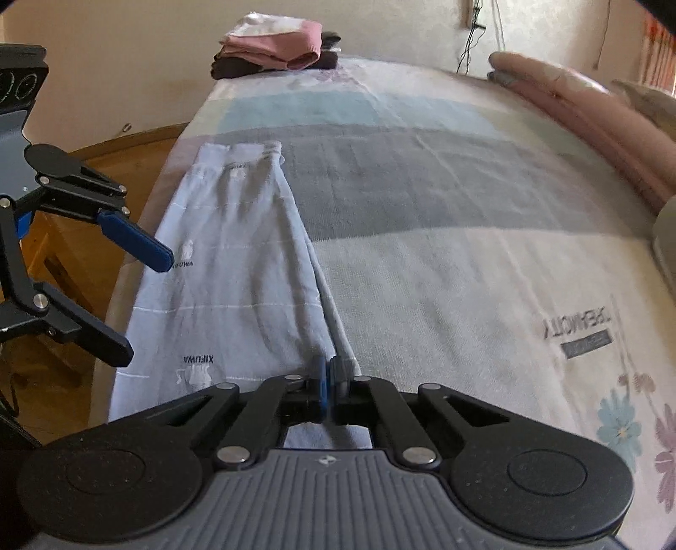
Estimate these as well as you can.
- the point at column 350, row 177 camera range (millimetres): 294
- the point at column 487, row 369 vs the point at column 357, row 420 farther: point at column 487, row 369
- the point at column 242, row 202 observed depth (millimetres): 251
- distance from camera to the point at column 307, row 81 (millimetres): 552
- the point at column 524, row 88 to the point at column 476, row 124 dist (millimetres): 603
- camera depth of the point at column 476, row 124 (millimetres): 452
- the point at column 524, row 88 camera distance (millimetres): 726
